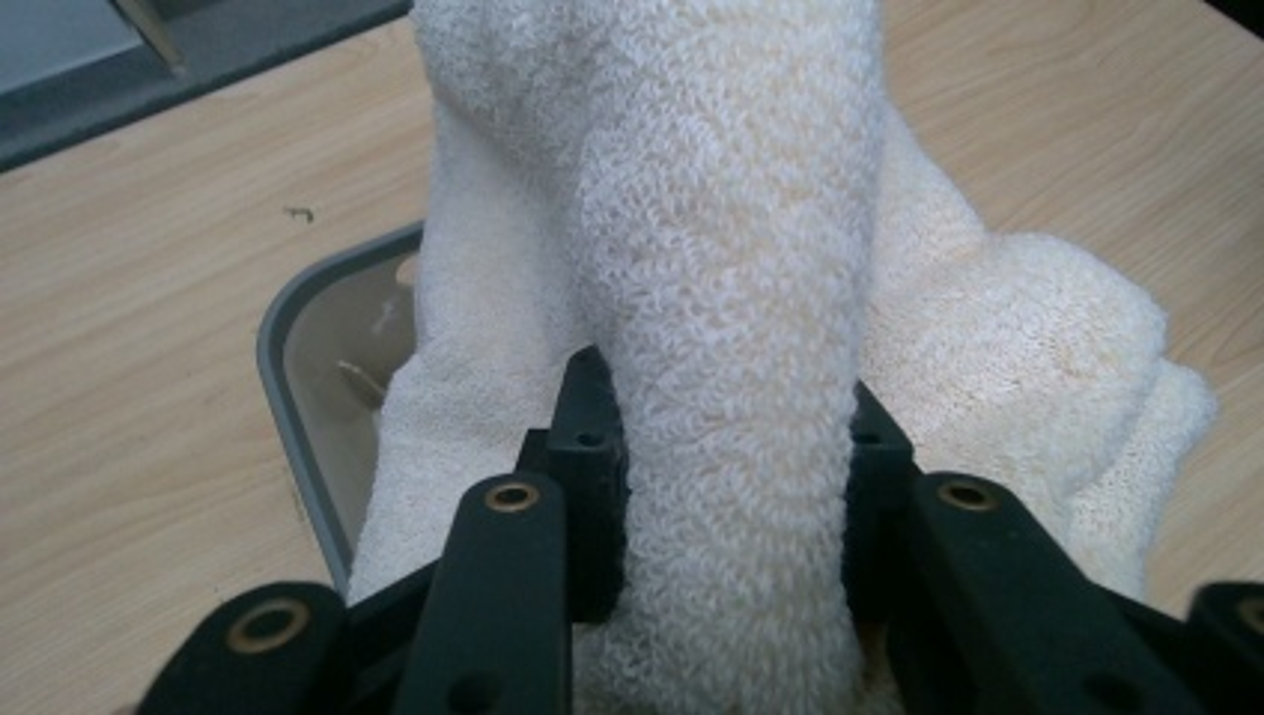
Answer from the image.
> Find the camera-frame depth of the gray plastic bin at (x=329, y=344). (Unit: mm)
~265 millimeters.
